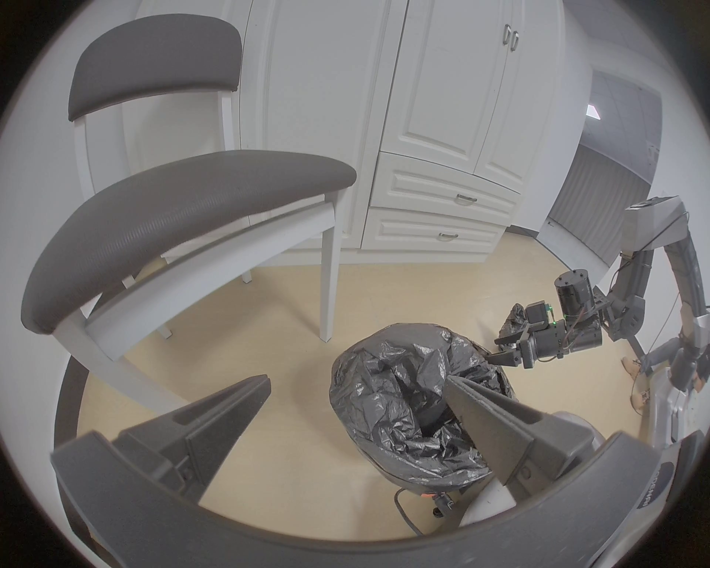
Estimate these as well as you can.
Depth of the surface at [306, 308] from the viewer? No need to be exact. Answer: ~60 centimetres
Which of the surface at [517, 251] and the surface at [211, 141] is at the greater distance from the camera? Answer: the surface at [517, 251]
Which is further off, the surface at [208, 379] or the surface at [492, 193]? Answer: the surface at [492, 193]
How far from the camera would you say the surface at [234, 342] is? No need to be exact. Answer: ~47 centimetres
